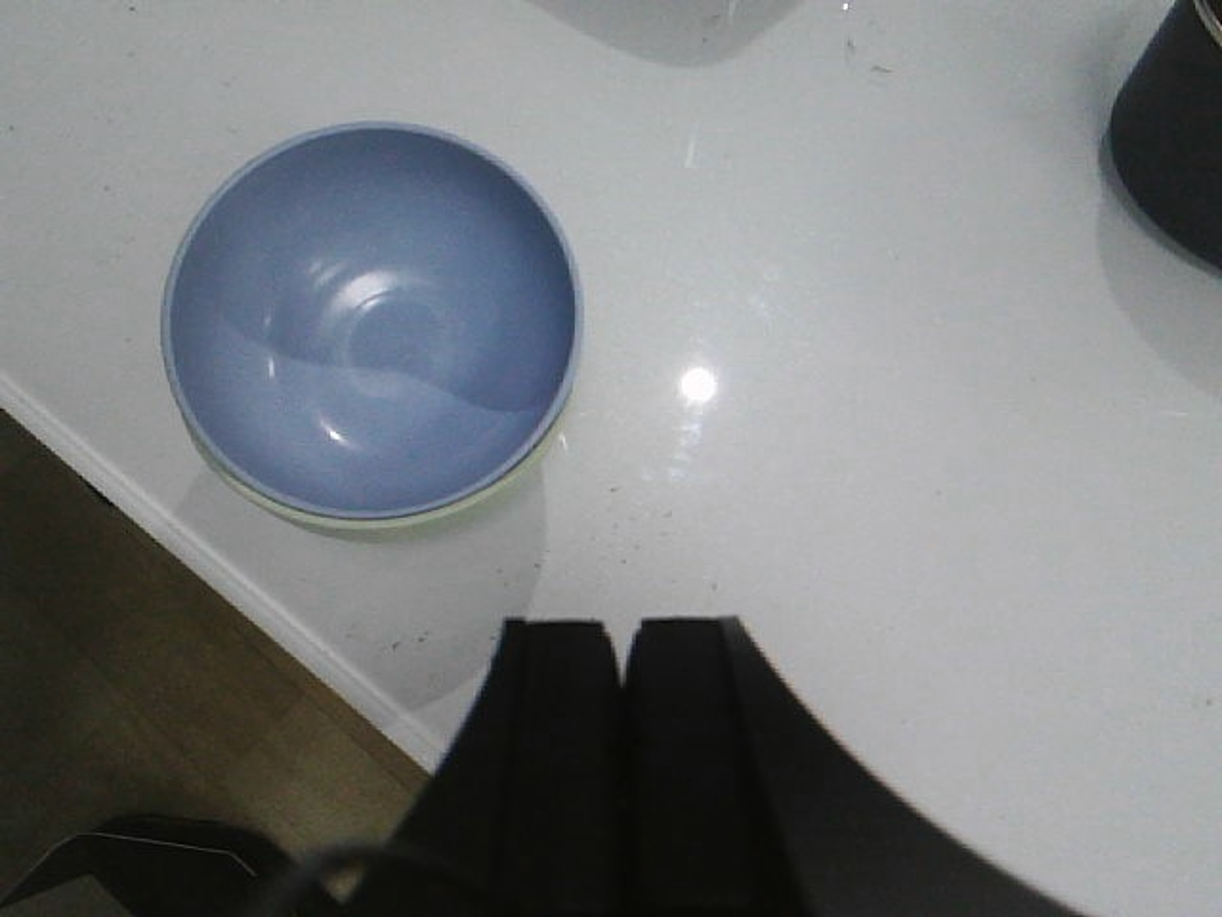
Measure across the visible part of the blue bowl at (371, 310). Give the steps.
Physical span ~ 13.4 cm
Edge pixels: (163, 323), (579, 323)
Apparent span = 579 - 163 = 416 px
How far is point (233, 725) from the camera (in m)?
1.02
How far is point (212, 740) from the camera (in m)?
1.01
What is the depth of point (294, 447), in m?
0.33
